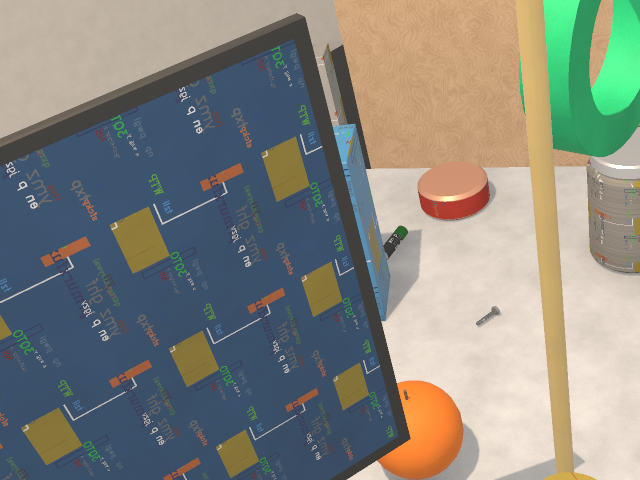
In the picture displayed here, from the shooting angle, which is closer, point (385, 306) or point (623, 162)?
point (623, 162)

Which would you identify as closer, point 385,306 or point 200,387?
point 200,387

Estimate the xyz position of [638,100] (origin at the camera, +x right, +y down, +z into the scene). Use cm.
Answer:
(16.4, -7.2, 39.7)

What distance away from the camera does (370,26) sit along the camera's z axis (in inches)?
49.03

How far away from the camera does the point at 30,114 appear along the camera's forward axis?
9.955ft

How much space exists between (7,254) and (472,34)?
97.5 centimetres

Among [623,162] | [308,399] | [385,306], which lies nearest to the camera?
[308,399]

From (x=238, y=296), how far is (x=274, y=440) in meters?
0.117

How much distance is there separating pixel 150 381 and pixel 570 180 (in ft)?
2.167

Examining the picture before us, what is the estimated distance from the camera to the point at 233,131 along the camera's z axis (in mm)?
389

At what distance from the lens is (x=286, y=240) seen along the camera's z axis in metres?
0.434

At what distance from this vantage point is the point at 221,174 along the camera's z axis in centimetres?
39.6

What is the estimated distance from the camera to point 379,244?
81.9cm

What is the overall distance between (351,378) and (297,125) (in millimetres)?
186

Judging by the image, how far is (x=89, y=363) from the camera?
1.333 ft

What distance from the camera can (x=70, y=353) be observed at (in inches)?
15.67

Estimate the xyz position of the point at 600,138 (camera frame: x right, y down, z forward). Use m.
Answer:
(0.136, -0.049, 0.374)

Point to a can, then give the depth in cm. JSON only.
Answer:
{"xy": [453, 190], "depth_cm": 91.3}
